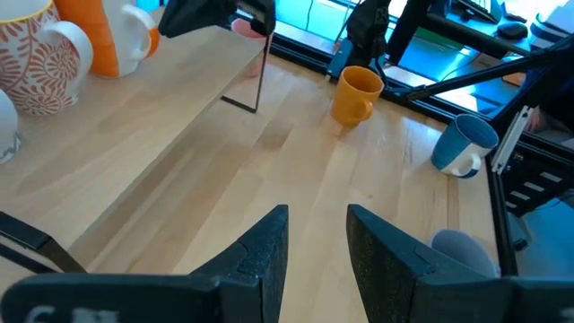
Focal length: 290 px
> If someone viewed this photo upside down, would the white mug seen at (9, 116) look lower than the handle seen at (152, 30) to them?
no
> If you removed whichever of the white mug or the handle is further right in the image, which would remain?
the white mug
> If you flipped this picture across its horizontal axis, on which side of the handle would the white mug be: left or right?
left
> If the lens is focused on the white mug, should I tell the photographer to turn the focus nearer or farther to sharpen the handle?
farther
